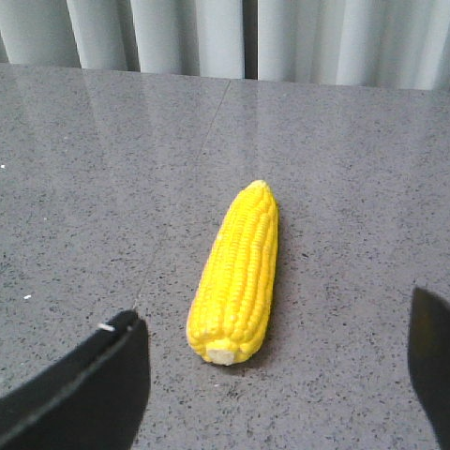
With respect to the fingers, the corn @ x=229, y=316 is located on the left.
Depth-wise, along the approach, the corn @ x=229, y=316 lies in front of the fingers by 14.0 cm.
